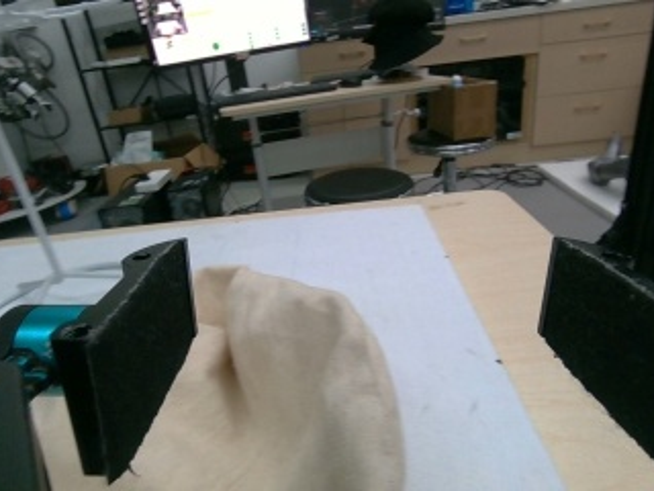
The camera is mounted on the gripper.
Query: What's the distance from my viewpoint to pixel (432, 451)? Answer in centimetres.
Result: 19.4
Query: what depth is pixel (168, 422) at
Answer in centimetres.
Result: 20.9
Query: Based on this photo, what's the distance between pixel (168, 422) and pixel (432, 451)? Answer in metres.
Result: 0.122
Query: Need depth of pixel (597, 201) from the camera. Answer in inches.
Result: 78.2
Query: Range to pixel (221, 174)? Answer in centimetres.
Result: 295.5
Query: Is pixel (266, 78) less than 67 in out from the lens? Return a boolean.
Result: False
